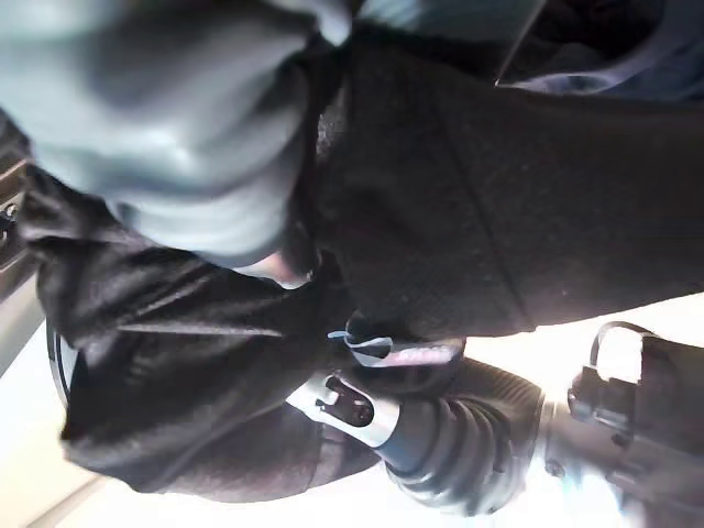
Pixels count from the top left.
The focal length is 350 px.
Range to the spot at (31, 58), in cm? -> 4.0 centimetres, roughly.
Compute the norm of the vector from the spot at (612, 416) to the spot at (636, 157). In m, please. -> I'd say 0.080 metres.
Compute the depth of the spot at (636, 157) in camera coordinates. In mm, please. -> Looks like 71 millimetres.
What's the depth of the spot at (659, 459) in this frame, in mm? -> Around 101 millimetres.
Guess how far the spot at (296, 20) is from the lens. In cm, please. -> Somewhere near 4.8 centimetres.
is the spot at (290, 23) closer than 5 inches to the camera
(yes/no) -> yes
